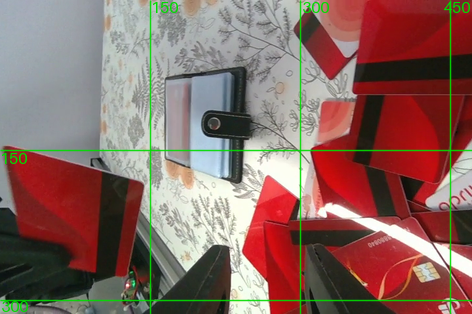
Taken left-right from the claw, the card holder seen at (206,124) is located 5.3 centimeters left.
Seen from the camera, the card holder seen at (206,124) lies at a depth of 22.6 centimeters.
